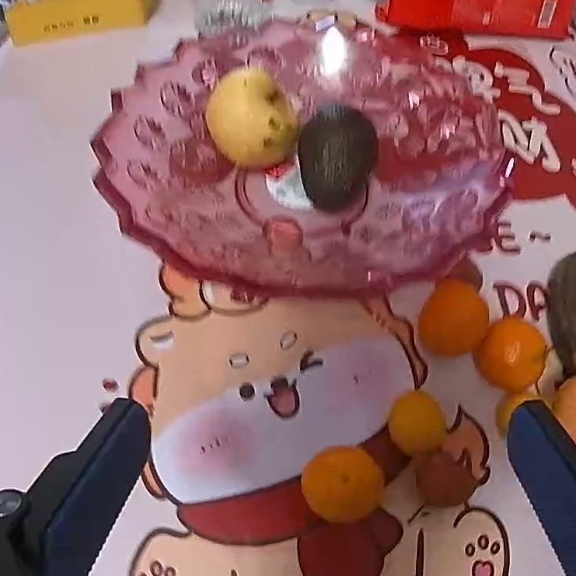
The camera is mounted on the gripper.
- Scanning the photo from top to bottom, do you reach the yellow pear before the tangerine near [343, 483]?
- yes
- If the small brown fruit near [445, 477] tows the yellow pear behind it, which way is the pair heading in the image, left or right?
- right
- Suppose the picture is spun 180°: on which side of the tangerine near [343, 483] does the yellow pear land, left or right?
- right
- Cropping slivers off the image's lower edge, which object is lost sooner, the dark avocado or the tangerine near [343, 483]?
- the tangerine
- Knock the tangerine near [343, 483] into the small brown fruit near [445, 477]: which way does the small brown fruit near [445, 477] go on camera, left or right?
- right
- If both were the same real size, which would look smaller in the photo: the dark avocado or the tangerine near [343, 483]?
- the dark avocado
